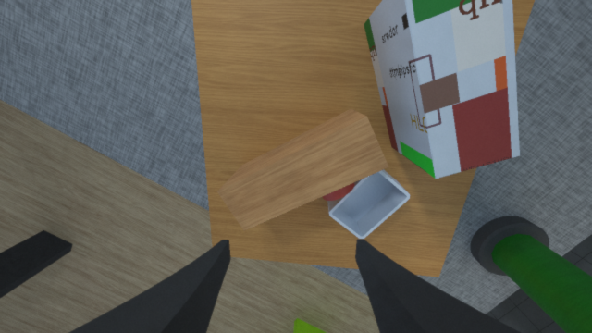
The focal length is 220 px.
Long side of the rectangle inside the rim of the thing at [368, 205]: 7.9 cm
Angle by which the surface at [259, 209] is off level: 0 deg
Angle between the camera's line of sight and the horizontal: 71 deg
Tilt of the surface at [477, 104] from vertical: 90 deg
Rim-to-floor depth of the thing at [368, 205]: 3.6 cm
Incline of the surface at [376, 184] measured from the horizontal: 0 deg
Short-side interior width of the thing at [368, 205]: 5.4 cm
